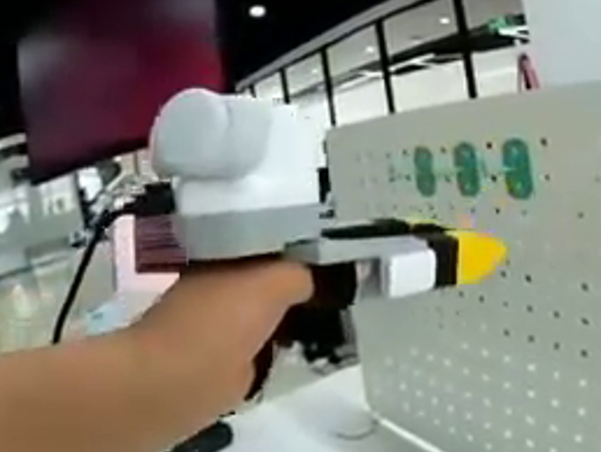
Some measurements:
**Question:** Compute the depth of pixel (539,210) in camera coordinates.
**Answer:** about 32.8 centimeters

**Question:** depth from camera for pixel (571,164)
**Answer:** about 29.4 centimeters

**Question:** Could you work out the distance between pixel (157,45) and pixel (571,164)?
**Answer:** about 64.9 centimeters

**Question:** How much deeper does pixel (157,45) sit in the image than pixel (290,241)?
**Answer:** about 51.1 centimeters

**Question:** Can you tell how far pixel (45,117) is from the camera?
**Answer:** about 92.9 centimeters

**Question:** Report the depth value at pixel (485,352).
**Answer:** about 40.5 centimeters

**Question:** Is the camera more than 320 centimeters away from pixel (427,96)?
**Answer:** yes

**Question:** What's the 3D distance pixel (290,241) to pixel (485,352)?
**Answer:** about 27.1 centimeters

